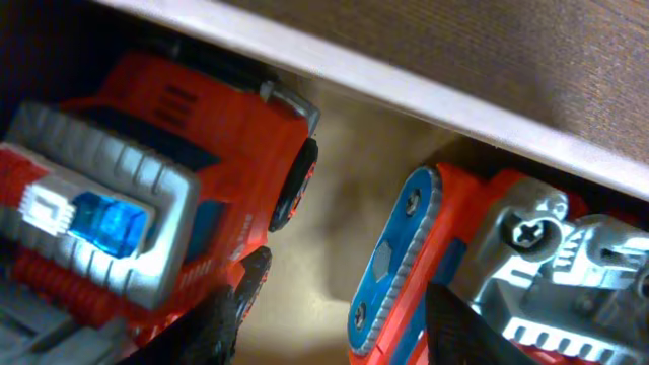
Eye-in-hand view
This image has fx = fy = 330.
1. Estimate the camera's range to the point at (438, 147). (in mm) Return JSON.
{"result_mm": 134}
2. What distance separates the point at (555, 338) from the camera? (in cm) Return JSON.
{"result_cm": 9}
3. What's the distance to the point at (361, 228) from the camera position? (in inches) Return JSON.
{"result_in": 6}
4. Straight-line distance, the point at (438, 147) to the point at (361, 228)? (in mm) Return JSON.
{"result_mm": 47}
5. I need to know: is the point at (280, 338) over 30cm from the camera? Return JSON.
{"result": false}
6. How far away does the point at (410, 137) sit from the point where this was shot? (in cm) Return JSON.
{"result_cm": 13}
